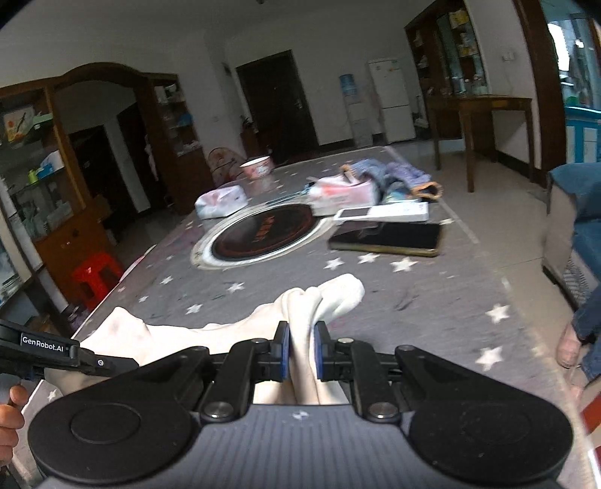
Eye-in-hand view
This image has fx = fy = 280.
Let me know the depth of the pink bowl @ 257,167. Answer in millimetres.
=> about 976mm
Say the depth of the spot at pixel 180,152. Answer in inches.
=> about 136.8in
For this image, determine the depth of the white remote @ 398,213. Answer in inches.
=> about 16.2in
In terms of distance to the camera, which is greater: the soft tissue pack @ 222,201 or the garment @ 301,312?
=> the soft tissue pack
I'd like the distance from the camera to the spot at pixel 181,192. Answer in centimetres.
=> about 356.5cm
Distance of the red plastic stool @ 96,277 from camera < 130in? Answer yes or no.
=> yes
